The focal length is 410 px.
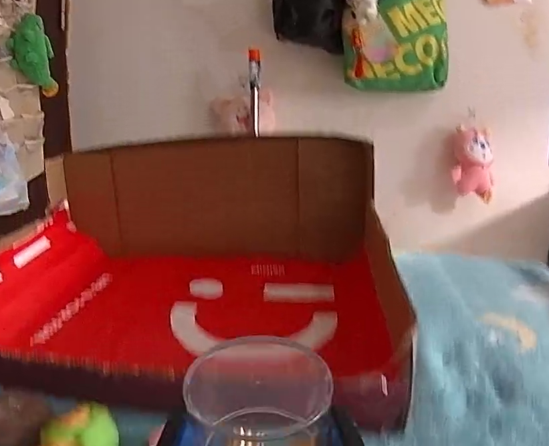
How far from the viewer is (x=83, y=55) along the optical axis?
1311 mm

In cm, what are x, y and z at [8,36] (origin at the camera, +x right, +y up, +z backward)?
(-75.3, 60.3, -93.8)

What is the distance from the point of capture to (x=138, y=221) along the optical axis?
45.5cm

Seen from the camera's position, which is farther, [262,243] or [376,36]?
[376,36]

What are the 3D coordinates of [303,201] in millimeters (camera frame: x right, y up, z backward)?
(30, 23, -426)

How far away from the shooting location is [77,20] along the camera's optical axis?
4.175 feet

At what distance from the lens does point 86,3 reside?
1253mm

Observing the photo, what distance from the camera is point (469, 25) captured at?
1162 millimetres

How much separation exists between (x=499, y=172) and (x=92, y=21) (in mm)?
1522

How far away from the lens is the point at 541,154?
1.241 metres

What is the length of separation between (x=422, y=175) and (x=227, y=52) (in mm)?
754

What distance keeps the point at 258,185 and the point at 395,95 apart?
3.278ft

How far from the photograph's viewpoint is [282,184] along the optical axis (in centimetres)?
42.6

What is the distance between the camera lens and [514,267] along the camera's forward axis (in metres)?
0.458

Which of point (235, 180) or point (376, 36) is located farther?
point (376, 36)

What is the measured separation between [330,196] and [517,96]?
1.190 m
